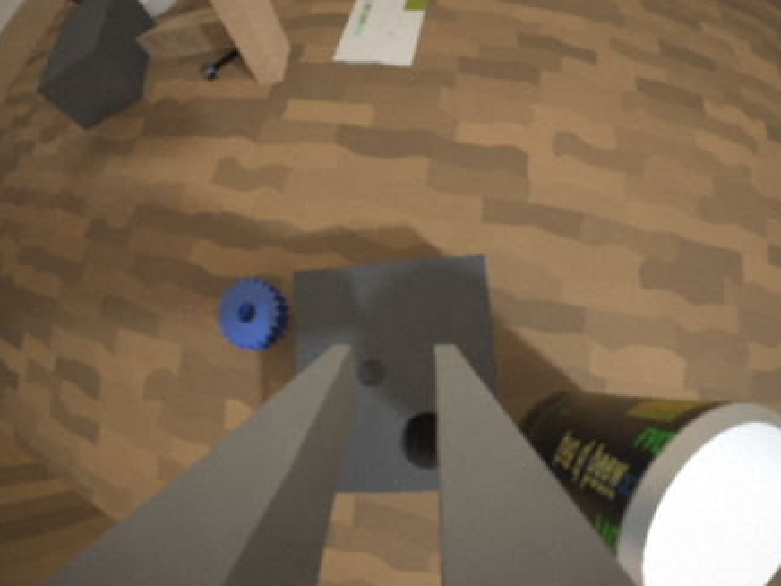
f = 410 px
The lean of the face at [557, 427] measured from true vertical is 0 deg.
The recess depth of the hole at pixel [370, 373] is 0.4 cm.
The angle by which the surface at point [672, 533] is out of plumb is 90 deg.
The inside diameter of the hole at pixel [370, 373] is 1.1 cm.
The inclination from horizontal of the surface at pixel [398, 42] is 0 deg.
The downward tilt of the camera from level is 76 deg.
